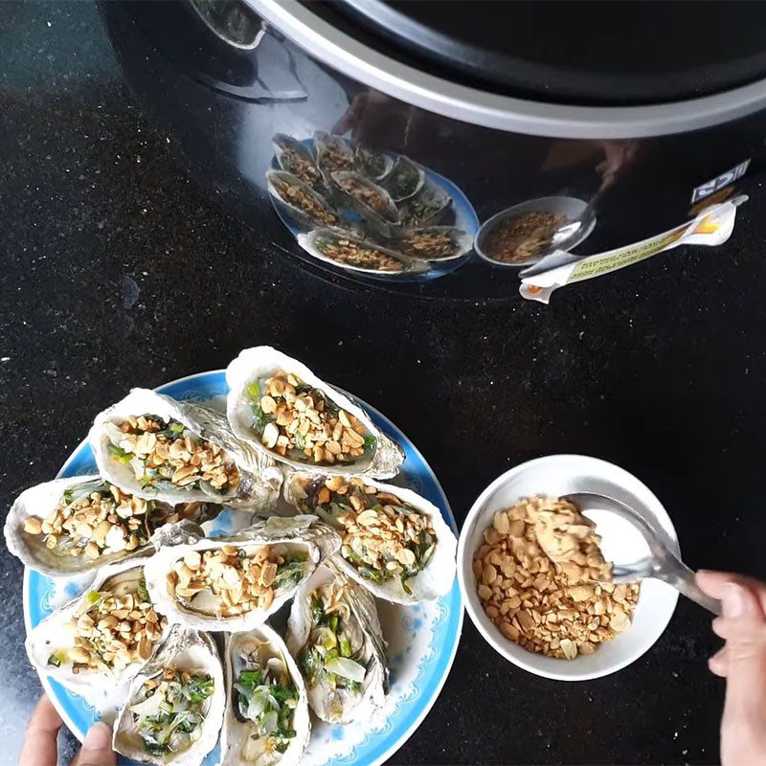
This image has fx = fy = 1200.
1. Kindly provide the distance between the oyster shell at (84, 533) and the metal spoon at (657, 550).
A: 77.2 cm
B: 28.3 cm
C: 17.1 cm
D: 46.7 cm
B: 28.3 cm
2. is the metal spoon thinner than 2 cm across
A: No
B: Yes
A: No
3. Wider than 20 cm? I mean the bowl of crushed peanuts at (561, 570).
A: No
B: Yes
A: No
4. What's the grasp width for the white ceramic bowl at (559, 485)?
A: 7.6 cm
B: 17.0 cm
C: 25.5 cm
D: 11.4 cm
D: 11.4 cm
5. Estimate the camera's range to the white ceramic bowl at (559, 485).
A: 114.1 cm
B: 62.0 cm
B: 62.0 cm
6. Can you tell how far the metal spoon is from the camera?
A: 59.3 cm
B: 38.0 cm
A: 59.3 cm
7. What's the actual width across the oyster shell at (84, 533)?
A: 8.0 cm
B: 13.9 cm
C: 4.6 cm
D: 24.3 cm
C: 4.6 cm
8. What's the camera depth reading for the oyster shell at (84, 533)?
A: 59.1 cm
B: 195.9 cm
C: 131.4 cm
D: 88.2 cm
A: 59.1 cm
